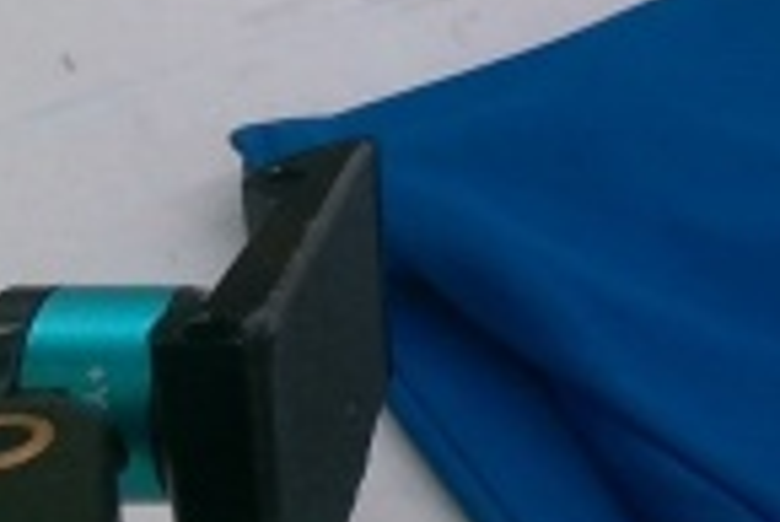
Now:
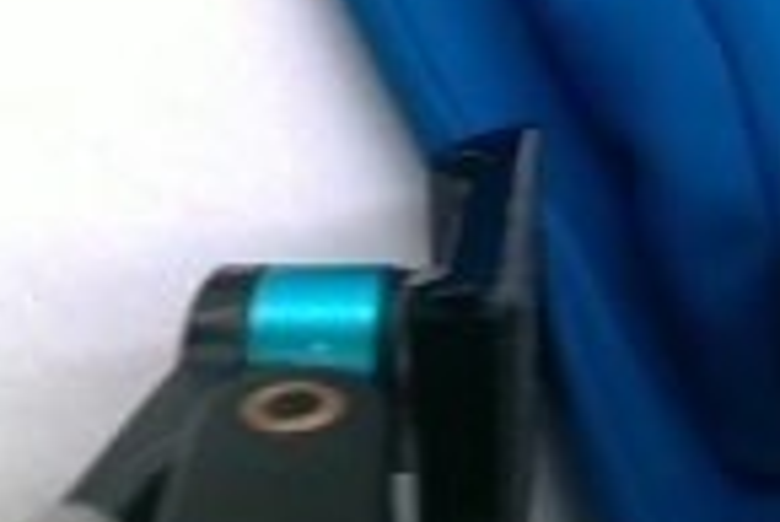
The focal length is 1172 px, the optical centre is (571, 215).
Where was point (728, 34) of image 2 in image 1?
out of view
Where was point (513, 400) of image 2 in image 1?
on the gripper
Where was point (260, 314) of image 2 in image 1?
on the gripper
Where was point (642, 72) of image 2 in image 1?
out of view
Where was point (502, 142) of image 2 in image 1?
on the gripper
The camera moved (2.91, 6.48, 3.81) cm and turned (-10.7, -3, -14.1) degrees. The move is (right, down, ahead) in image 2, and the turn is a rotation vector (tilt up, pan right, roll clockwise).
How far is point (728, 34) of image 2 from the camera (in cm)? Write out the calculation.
Same point in image 1: out of view, so can't triangulate
Estimated depth ≈ 11.7 cm
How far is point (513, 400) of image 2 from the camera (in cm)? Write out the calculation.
Same point in image 1: it moves with the camera, so can't triangulate
Estimated depth ≈ 7.4 cm
